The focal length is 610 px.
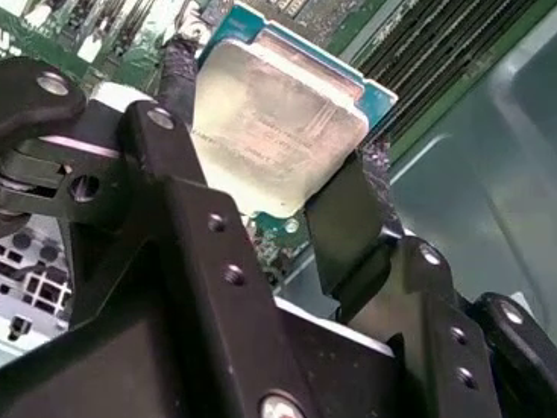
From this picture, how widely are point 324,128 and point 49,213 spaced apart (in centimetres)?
7.2

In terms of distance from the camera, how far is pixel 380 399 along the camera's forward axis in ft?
0.28

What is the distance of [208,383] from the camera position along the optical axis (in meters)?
0.07

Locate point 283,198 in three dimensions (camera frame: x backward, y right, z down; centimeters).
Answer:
(-16.1, 0.1, -0.3)

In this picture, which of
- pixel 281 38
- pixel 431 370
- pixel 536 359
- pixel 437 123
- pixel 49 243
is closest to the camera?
pixel 431 370

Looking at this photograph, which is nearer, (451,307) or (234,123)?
(451,307)

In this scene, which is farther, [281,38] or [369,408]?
[281,38]

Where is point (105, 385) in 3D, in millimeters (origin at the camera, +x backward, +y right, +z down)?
(-63, -18, 19)

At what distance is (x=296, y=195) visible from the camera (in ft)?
0.53

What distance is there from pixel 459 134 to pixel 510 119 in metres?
0.03

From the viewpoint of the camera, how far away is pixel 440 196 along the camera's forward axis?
25.8 centimetres

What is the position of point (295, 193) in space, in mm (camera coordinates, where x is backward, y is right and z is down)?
(-161, 4, -4)

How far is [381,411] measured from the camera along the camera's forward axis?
0.277 ft

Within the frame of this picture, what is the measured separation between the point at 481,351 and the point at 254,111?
0.248 feet

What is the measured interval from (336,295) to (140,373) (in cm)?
7.5

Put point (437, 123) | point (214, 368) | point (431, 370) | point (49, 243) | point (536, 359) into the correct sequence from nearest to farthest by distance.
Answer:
point (214, 368) < point (431, 370) < point (536, 359) < point (437, 123) < point (49, 243)

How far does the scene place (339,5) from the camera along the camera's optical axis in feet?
0.79

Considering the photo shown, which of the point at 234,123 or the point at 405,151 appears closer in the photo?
the point at 234,123

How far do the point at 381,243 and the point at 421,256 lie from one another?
0.01 metres

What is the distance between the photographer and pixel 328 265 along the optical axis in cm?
14.4

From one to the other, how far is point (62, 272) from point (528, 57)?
256mm

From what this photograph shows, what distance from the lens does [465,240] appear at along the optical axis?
0.770 ft

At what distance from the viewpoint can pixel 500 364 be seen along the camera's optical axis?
4.38 inches
